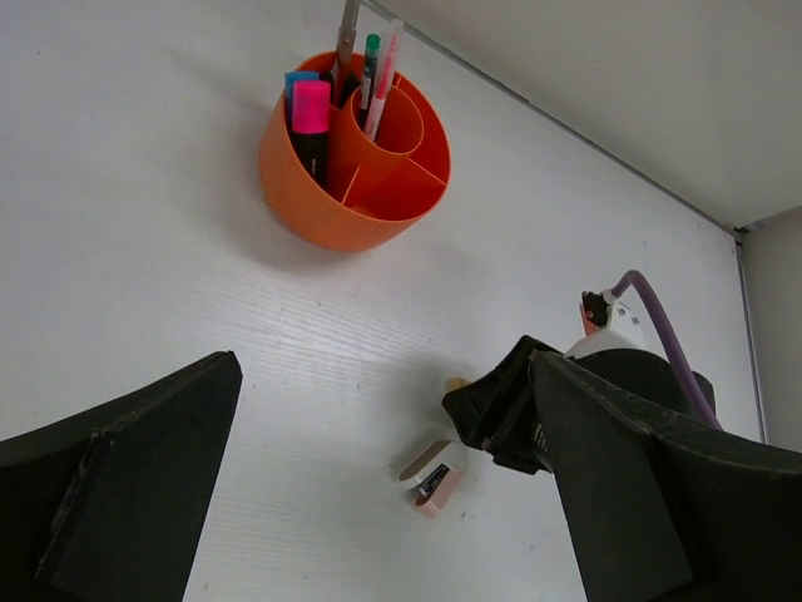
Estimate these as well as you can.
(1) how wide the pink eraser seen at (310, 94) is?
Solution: Around 2.4 cm
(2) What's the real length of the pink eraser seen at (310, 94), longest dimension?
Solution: Around 3.5 cm
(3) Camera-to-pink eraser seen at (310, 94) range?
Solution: Around 33.0 cm
